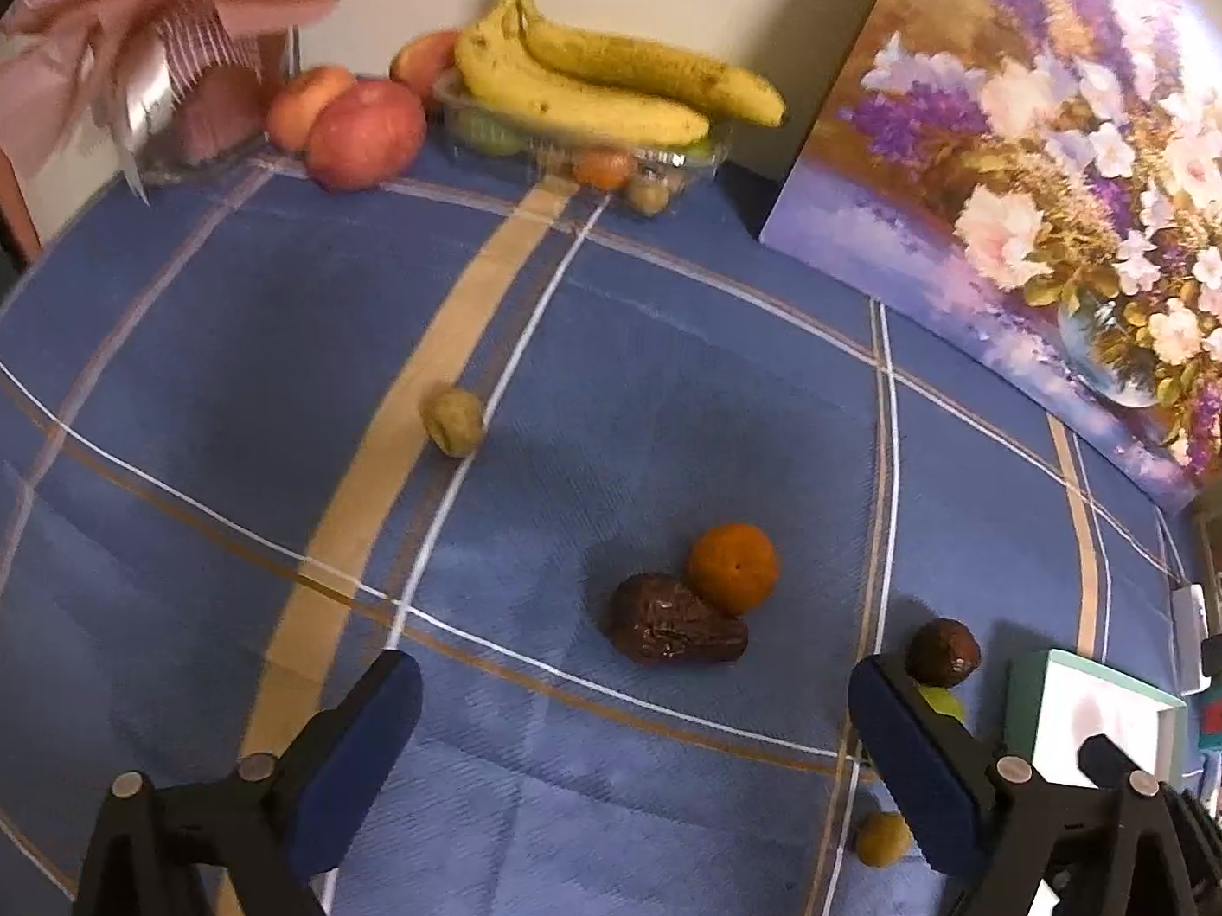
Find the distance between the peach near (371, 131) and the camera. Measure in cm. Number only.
22.2

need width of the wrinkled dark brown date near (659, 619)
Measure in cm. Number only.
2.9

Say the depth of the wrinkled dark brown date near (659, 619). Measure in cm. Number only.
17.7

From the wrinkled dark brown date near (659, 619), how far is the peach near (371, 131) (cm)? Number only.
29.9

